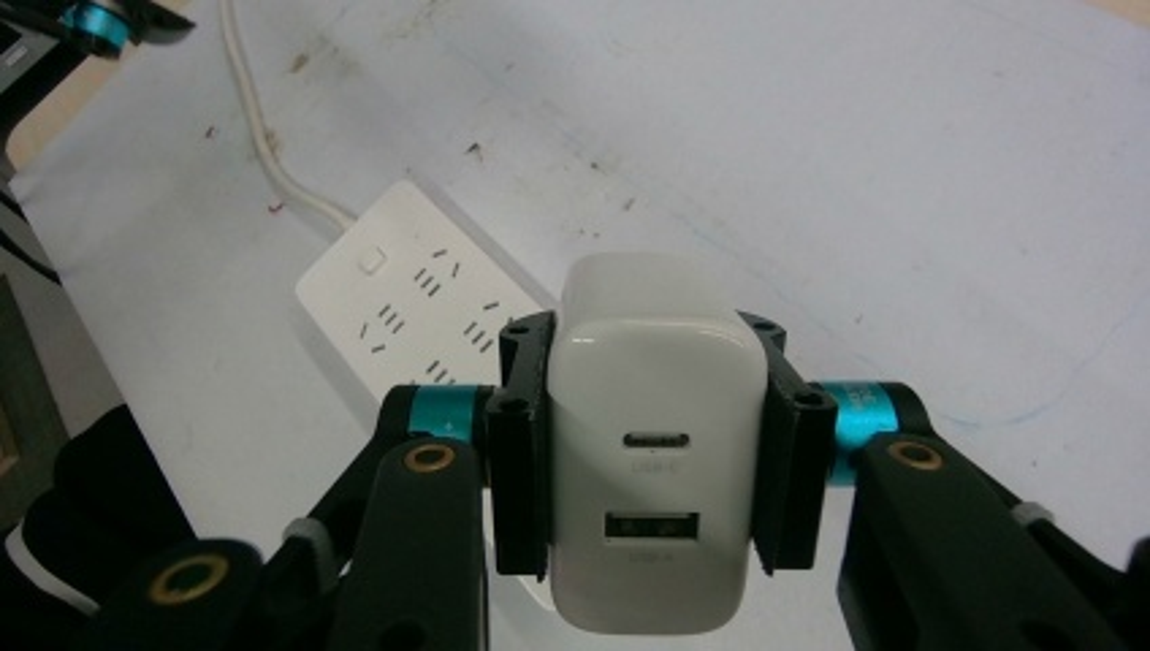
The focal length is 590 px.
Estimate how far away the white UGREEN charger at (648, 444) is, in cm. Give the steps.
True size ≈ 2.8 cm
Edges: (554, 444), (755, 444)
Size in the image = 755 - 554 = 201 px
Depth = focal length · true size / size in the image = 590 · 2.8 / 201 = 8.2 cm
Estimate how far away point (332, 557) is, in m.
0.067
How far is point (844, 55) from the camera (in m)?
0.300
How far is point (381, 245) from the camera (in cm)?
30.4
